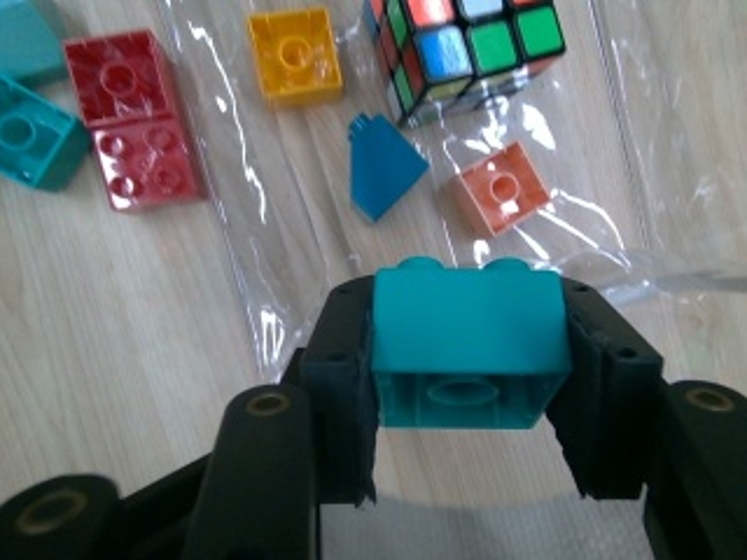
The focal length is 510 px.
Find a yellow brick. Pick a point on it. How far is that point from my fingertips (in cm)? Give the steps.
Where the fingertips would meet: at (457, 310), depth: about 11.2 cm
Yellow brick: at (295, 54), depth: about 20.3 cm
Forward = object depth - fingertip depth = 20.3 - 11.2 = 9.1 cm
Right of the fingertips: about -5.8 cm
Down from the fingertips: about -9.7 cm
Straight-line distance = sqrt(forward^2 + right^2 + down^2) = sqrt(9.1^2 + (-5.8)^2 + (-9.7)^2) = 14.5 cm
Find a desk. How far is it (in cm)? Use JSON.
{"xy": [61, 341], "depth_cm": 21.0}
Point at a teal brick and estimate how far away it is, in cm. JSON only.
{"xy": [470, 348], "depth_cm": 8.7}
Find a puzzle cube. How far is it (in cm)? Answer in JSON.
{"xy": [463, 43], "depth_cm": 17.5}
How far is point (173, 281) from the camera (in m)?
0.216
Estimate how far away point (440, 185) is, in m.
0.235
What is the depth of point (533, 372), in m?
0.085
